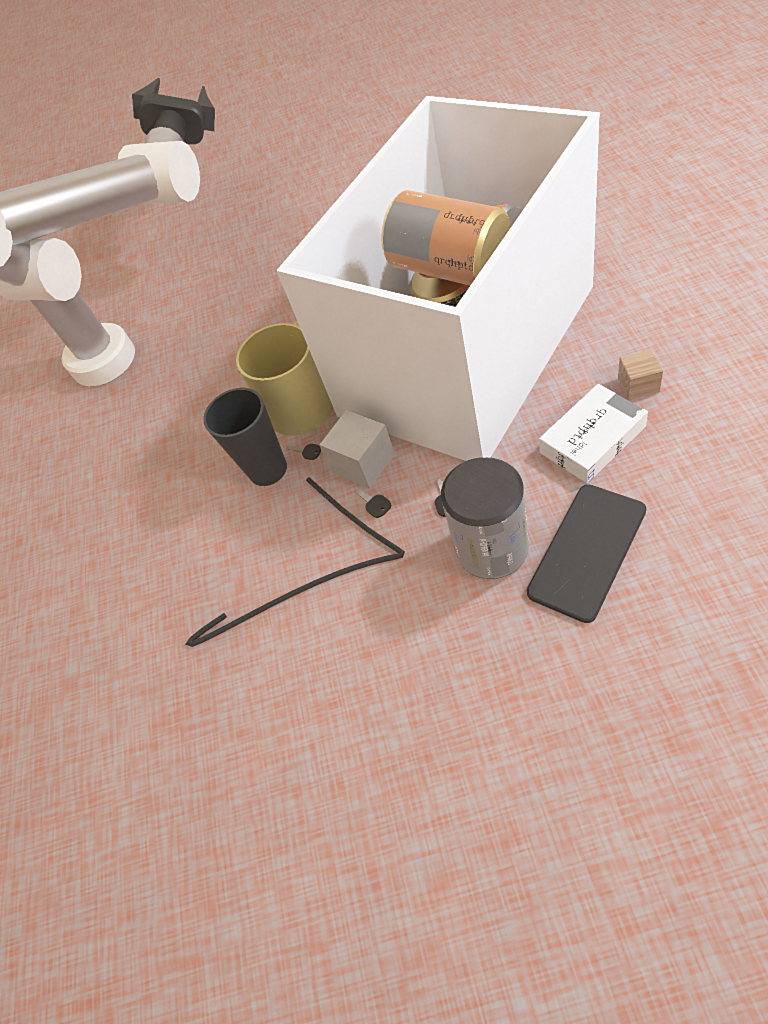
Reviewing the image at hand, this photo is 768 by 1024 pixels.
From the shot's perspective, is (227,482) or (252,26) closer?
(227,482)

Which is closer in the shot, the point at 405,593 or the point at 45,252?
the point at 405,593

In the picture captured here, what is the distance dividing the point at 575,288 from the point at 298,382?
0.344 meters

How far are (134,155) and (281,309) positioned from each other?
263 millimetres

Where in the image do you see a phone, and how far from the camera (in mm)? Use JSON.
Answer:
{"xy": [586, 553], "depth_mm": 689}

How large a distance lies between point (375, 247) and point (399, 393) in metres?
0.182

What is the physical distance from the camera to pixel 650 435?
2.476 feet

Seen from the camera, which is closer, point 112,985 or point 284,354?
point 112,985

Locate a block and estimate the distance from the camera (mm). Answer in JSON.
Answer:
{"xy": [640, 374], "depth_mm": 757}

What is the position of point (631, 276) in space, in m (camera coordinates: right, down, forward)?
(0.309, -0.294, 0.885)

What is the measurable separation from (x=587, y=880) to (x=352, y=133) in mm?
1152

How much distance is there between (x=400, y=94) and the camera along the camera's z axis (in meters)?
1.237

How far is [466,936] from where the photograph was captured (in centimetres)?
54.8

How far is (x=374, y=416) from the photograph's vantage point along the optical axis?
2.676 ft

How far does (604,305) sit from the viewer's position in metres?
0.869

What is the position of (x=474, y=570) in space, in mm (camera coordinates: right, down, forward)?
(89, 57, 696)

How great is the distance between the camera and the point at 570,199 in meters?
0.723

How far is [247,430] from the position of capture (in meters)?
0.738

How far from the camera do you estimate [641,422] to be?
0.746 m
